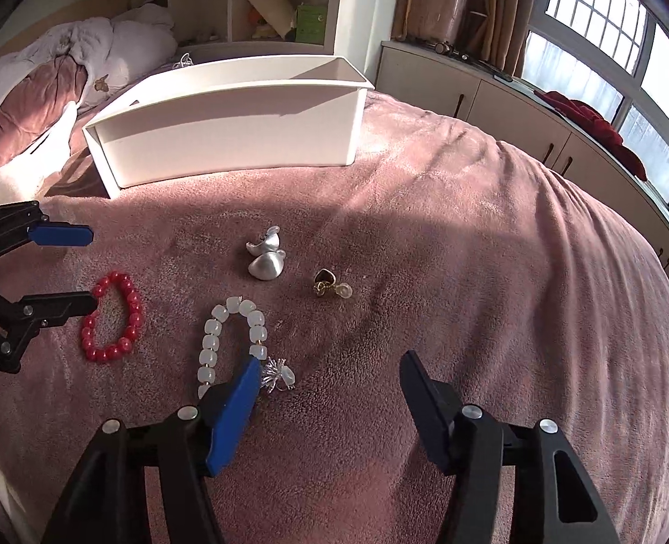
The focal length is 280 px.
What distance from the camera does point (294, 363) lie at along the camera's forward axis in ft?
0.499

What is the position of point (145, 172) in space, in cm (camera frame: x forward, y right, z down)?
(24.5, -21.1, -11.5)

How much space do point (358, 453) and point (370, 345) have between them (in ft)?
0.207

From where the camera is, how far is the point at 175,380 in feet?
0.445

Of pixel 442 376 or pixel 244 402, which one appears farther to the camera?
pixel 442 376

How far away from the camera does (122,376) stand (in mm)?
128

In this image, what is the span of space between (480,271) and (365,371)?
12.3 centimetres

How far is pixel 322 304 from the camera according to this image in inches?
6.90

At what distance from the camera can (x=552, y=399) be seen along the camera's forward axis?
133 millimetres

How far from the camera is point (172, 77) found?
0.277 meters

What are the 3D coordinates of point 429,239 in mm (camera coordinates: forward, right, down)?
(215, 77, -26)

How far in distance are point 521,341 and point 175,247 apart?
279 millimetres

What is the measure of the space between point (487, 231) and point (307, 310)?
0.589ft

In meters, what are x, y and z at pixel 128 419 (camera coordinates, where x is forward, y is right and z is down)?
(0.111, -0.120, 0.084)

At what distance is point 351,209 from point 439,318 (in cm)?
11.7

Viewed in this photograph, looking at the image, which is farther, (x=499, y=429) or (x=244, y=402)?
(x=244, y=402)

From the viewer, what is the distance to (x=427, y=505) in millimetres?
99

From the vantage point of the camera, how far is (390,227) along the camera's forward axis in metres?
0.222

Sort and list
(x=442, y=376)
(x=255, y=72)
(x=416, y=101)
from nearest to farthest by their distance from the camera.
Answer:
(x=442, y=376)
(x=255, y=72)
(x=416, y=101)

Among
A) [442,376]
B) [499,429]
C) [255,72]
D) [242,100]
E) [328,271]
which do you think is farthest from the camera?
[255,72]

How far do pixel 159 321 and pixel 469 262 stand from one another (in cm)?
23.1

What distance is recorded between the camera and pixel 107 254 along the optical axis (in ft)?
0.611

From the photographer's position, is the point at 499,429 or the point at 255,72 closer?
the point at 499,429
